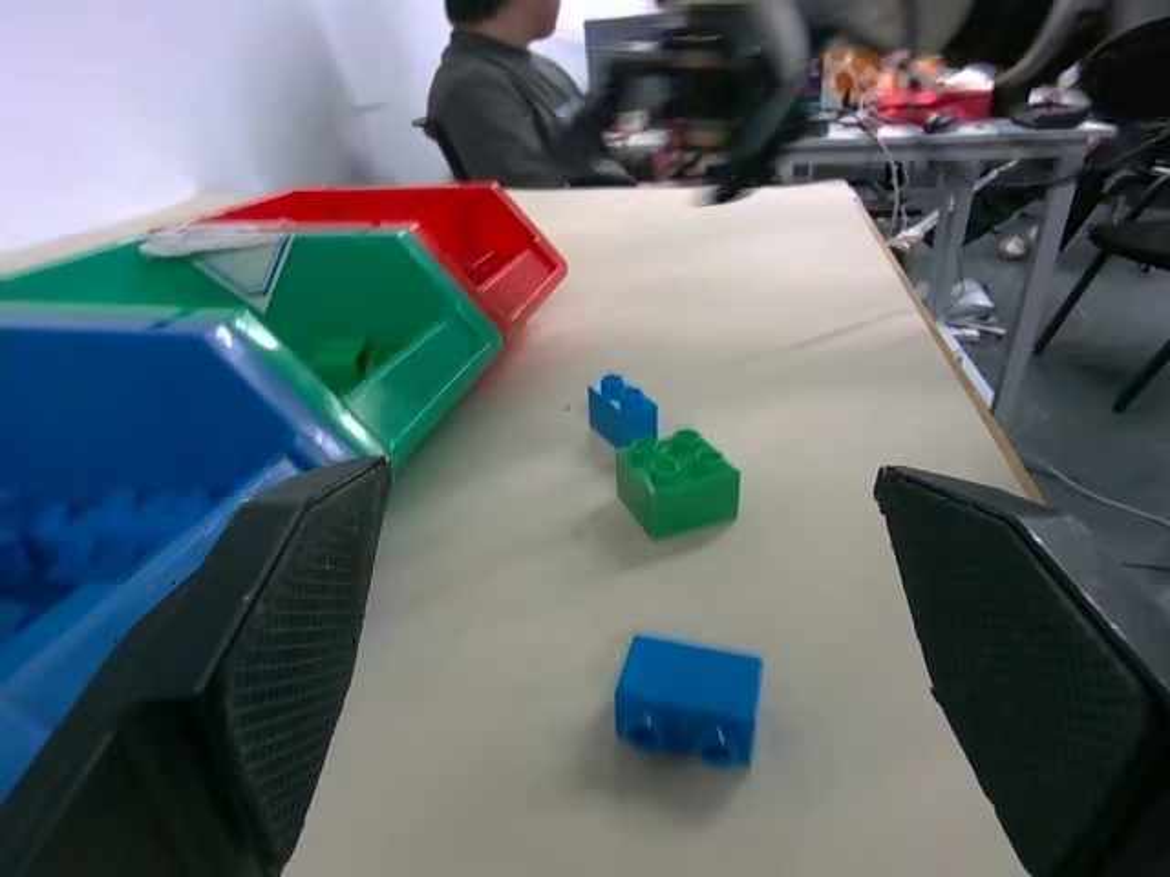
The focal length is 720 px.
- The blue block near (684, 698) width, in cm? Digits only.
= 3.1
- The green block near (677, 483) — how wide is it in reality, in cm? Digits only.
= 4.0
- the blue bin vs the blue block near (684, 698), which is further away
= blue bin
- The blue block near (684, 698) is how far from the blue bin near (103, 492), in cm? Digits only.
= 20.2
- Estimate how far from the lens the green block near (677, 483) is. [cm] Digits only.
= 23.6
